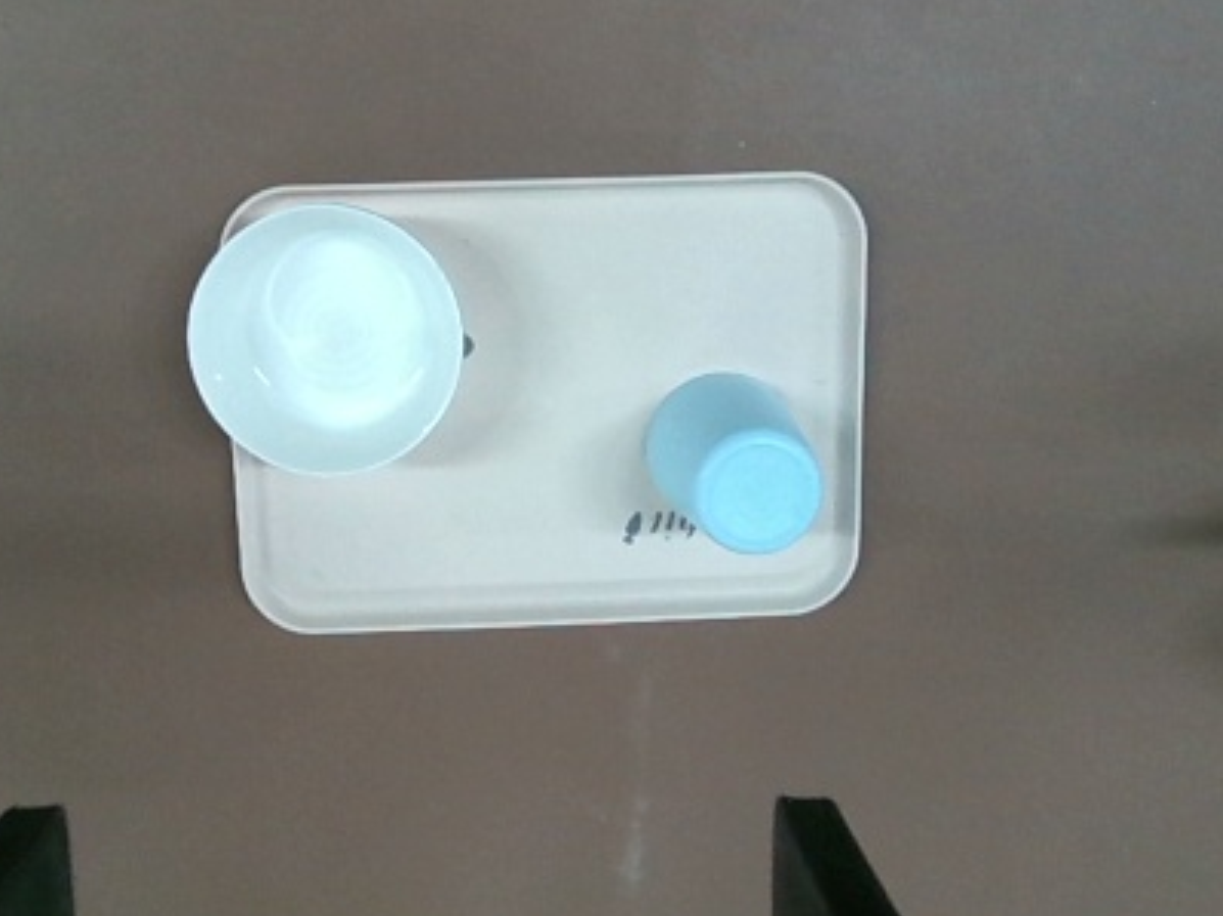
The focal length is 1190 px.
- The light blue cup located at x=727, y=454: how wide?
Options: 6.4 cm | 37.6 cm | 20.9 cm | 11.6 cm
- 6.4 cm
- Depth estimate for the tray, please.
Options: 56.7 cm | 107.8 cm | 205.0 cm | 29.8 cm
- 56.7 cm
